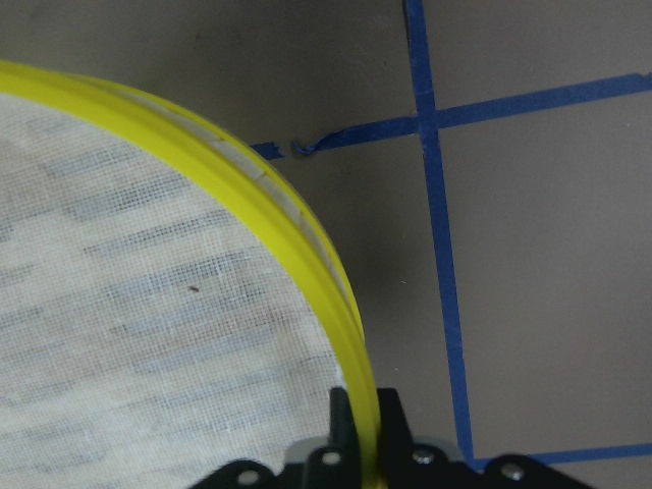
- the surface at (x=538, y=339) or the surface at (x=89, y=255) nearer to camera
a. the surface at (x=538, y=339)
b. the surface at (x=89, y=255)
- b.
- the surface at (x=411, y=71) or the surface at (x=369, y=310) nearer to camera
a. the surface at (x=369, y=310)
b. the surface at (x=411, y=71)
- b.
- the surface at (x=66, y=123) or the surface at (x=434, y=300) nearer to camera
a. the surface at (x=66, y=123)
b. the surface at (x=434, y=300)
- a.
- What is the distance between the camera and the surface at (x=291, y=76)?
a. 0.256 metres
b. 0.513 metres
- a.
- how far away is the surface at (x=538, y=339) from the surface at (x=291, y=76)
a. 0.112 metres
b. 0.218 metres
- b.
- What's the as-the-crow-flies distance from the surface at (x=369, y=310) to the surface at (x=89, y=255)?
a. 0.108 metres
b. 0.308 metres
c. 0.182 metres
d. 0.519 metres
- c.
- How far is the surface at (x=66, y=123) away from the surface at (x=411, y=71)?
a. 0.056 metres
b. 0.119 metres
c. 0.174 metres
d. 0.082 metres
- c.
